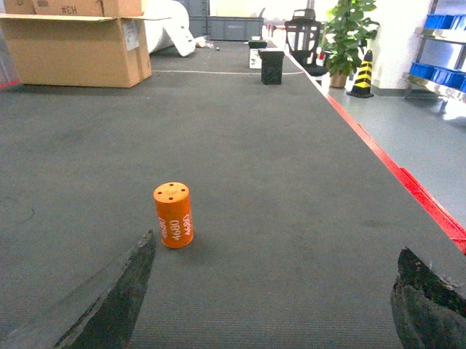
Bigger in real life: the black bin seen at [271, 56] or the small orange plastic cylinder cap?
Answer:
The black bin.
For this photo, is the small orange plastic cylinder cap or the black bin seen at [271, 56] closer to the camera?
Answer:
The small orange plastic cylinder cap.
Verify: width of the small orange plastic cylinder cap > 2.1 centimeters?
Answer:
Yes.
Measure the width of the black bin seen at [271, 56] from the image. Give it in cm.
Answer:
Approx. 8.4 centimeters.
